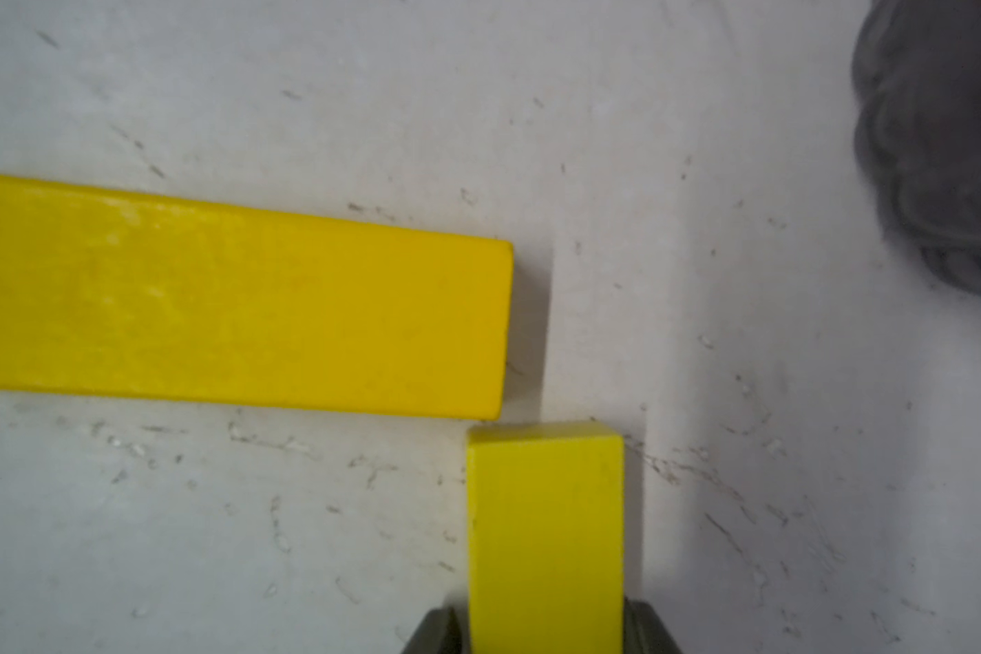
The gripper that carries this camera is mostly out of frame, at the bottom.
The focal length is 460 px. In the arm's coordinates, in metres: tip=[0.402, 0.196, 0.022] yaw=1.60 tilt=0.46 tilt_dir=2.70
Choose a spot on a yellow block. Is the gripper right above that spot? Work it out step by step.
Yellow block: at (63, 288)
Going straight down, the gripper lands at: (538, 634)
Offset right in the image ≈ -0.075 m
Offset up in the image ≈ 0.063 m
Image right, in the arm's axes = (cos(yaw), sin(yaw)) = (cos(1.60), sin(1.60)) = (-0.029, 1.000)
Image up, in the arm's axes = (-sin(yaw), cos(yaw)) = (-1.000, -0.029)
Move = offset right × image right + offset up × image up = -0.075 × (-0.029, 1.000) + 0.063 × (-1.000, -0.029) = (-0.061, -0.077) m
New position = tip + move = (0.402, 0.196) + (-0.061, -0.077) = (0.341, 0.119) m
Distance to move = √((-0.061)² + (-0.077)²) = 0.098 m
Lined up (within 0.02 m)? 0.098 ≥ 0.02, so no
